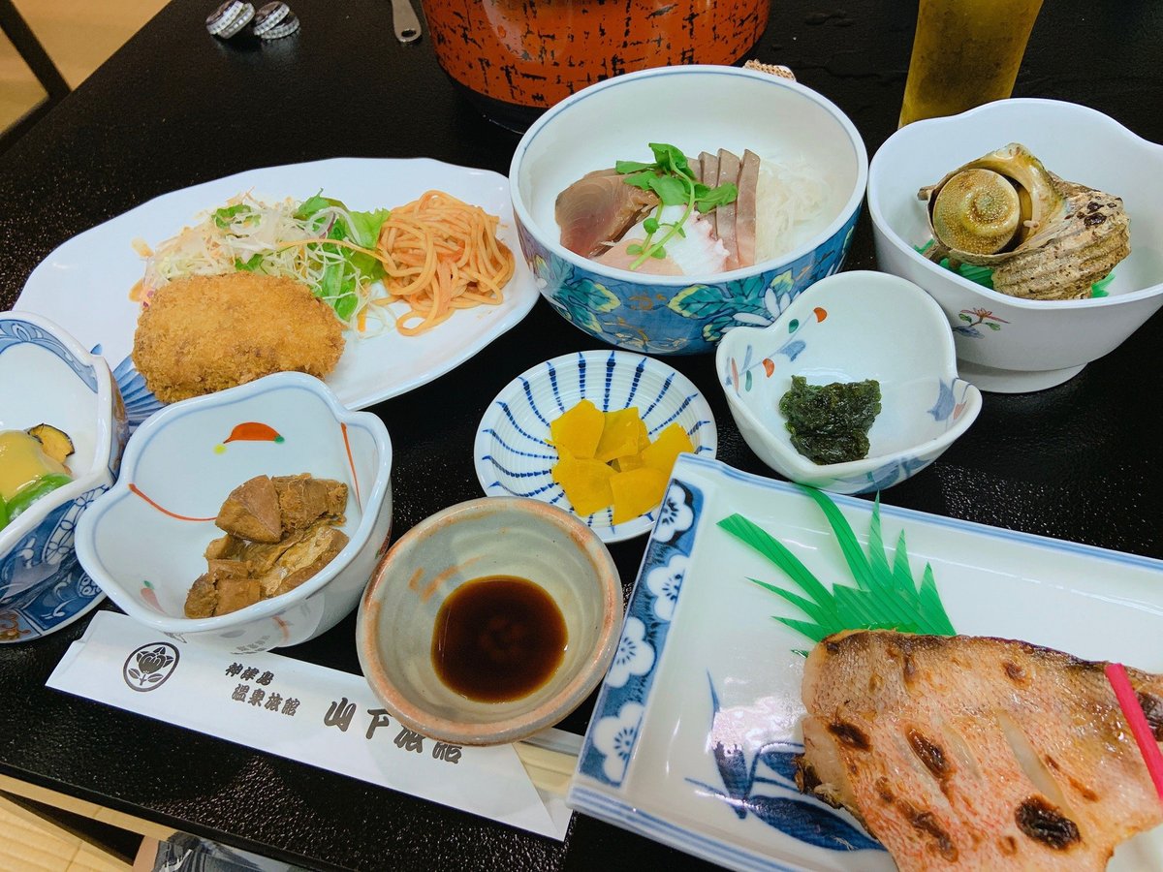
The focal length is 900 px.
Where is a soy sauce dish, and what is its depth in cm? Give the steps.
Position in the image: (488, 620)
Edge pixels: (370, 685), (610, 557)
Size in the image = sqrt((610 - 370)^2 + (685 - 557)^2) = 272 px
Actual size ≈ 9.2 cm
Distance = focal length * actual size / size in the image = 900 * 9.2 / 272 = 30.4 cm
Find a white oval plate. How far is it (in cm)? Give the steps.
Position in the image: (354, 181)
Edge pixels: (28, 279), (525, 265)
Size in the image = sqrt((525 - 28)^2 + (279 - 265)^2) = 497 px
Actual size ≈ 24.0 cm
Distance = focal length * actual size / size in the image = 900 * 24.0 / 497 = 43.5 cm
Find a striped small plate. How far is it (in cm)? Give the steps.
Position in the image: (553, 394)
Edge pixels: (475, 454), (698, 389)
Size in the image = sqrt((698 - 475)^2 + (454 - 389)^2) = 232 px
Actual size ≈ 9.6 cm
Distance = focal length * actual size / size in the image = 900 * 9.6 / 232 = 37.2 cm
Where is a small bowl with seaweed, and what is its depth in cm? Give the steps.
Position in the image: (848, 385)
Edge pixels: (725, 391), (971, 385)
Size in the image = sqrt((971 - 725)^2 + (391 - 385)^2) = 246 px
Actual size ≈ 9.5 cm
Distance = focal length * actual size / size in the image = 900 * 9.5 / 246 = 34.8 cm
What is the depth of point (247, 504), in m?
0.33
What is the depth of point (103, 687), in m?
0.31
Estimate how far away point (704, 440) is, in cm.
35.1
